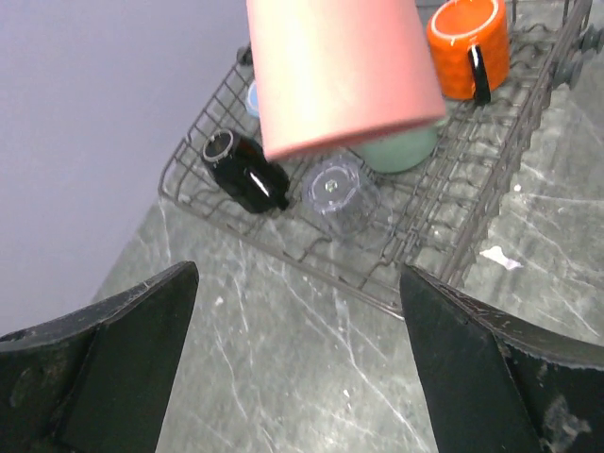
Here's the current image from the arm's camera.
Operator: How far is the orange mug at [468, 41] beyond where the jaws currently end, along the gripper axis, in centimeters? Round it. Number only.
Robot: 33
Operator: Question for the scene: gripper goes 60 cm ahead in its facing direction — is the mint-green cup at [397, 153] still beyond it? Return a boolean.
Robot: False
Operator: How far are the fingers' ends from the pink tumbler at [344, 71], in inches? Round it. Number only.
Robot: 3
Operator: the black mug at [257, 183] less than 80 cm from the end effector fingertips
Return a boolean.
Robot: True
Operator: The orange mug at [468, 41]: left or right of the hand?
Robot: right
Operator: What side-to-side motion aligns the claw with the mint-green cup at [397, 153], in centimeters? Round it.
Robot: 11 right
